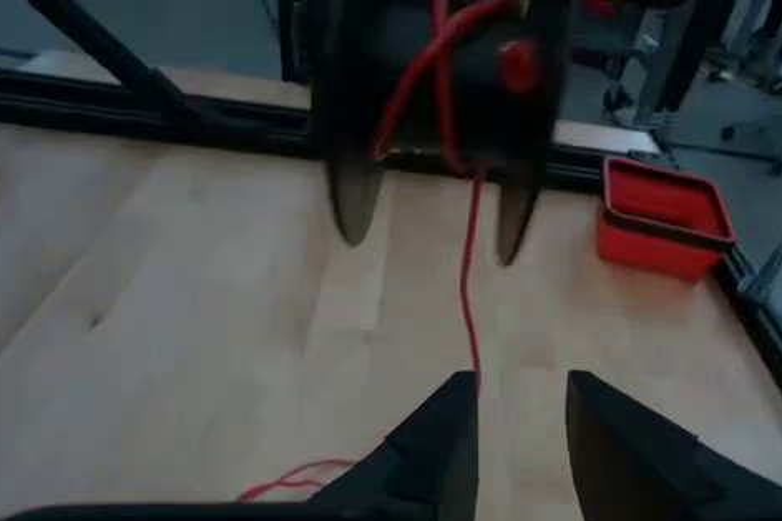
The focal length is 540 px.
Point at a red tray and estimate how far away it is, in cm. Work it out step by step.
Position in the image: (663, 233)
Edges: (601, 206), (734, 236)
Size in pixels = sqrt((734 - 601)**2 + (236 - 206)**2) = 136 px
True size ~ 11.7 cm
Distance = focal length * true size / size in pixels = 540 * 11.7 / 136 = 46.5 cm
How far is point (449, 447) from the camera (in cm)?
7.0
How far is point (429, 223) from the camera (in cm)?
47.9
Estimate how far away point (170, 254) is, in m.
0.396
